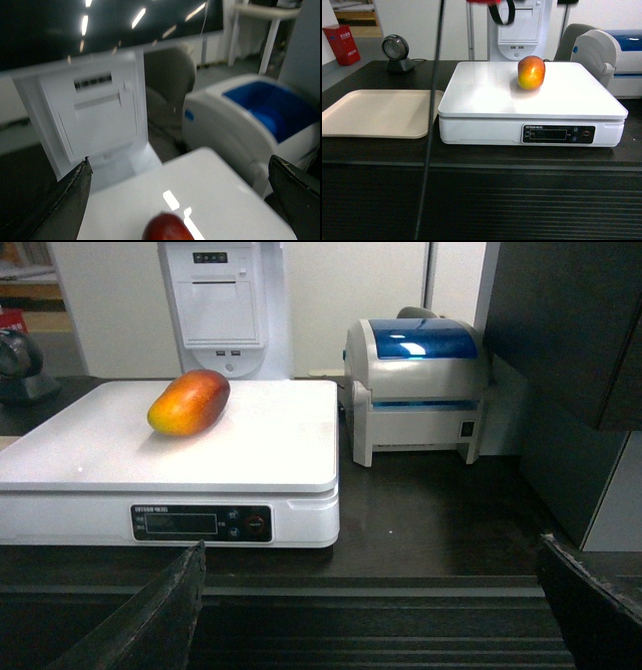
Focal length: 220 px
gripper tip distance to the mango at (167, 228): 17.3 cm.
